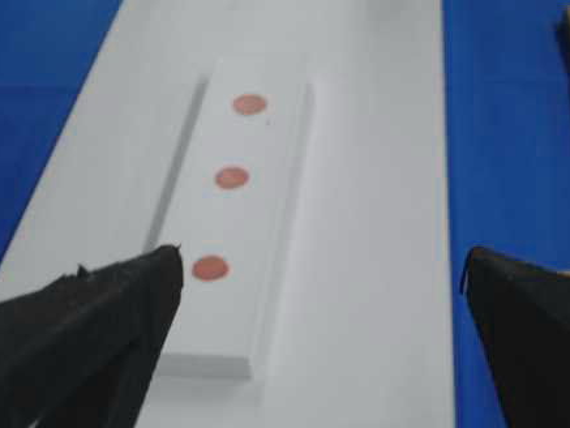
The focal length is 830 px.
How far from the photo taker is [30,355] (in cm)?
10.6

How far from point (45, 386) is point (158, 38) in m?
0.490

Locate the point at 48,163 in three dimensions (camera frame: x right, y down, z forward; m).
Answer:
(-0.134, -0.028, 0.488)

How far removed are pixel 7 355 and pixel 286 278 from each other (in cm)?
30.1

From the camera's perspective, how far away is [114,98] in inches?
20.83

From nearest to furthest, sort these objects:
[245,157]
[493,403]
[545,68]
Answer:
[493,403] < [245,157] < [545,68]

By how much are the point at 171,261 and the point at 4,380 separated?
0.066m

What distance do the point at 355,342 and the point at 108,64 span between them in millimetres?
281

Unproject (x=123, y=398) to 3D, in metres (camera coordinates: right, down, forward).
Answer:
(-0.027, 0.031, 0.142)

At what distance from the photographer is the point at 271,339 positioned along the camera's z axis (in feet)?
1.238

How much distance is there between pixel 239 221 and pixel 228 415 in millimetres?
100

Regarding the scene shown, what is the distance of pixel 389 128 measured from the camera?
483mm

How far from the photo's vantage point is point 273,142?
1.487 feet

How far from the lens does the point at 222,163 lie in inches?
17.47

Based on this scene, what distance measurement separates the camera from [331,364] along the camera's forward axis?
36.5cm

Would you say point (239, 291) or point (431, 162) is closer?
point (239, 291)

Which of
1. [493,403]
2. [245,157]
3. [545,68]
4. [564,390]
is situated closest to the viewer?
[564,390]

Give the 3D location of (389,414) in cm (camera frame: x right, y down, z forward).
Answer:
(4.3, 8.3, 34.5)

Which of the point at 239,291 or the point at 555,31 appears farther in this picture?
the point at 555,31

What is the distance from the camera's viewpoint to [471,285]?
163 mm

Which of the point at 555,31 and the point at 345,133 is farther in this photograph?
the point at 555,31

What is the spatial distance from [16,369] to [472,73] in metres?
0.463

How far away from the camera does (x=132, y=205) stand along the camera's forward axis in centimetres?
45.4
